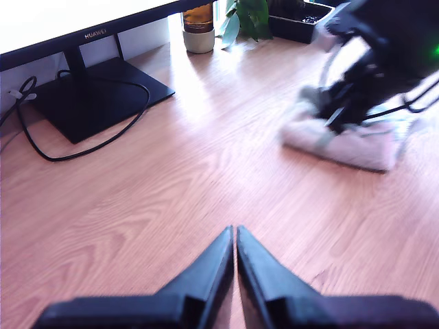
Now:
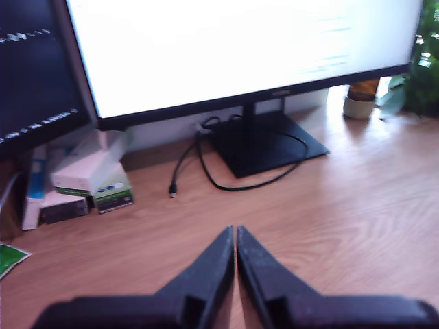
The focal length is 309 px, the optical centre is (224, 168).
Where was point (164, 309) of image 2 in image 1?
on the gripper
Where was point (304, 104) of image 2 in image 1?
[145, 46]
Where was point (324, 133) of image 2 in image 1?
[169, 74]
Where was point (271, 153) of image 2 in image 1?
[112, 106]
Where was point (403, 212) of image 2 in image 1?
[246, 135]
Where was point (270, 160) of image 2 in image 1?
[111, 115]
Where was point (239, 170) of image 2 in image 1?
[75, 134]
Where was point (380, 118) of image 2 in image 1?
[222, 49]
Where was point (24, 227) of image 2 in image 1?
out of view
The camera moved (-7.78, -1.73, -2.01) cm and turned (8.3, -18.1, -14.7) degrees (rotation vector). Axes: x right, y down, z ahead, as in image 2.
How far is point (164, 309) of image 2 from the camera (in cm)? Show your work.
Same point in image 1: it moves with the camera, so can't triangulate
Depth ≈ 5.5 cm
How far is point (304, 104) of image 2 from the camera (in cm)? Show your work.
Same point in image 1: (145, 46)
Lens distortion: small
Corrected for the turn = (145, 46) rotated by (-8.3, 18.1, 14.7) degrees = (271, 94)
Disparity in x = 271 − 304 = -33 px
Pixels from centre = 271 − 224 = 47 px
Depth = (focal length × move right − pixels from centre × move ahead) ÷ disparity = (309 × (-7.78) − 47 × (-2.01)) ÷ (-33) = (-2404.02 − (-94.47)) ÷ (-33) = -2309.55 ÷ (-33) = 70.0 cm
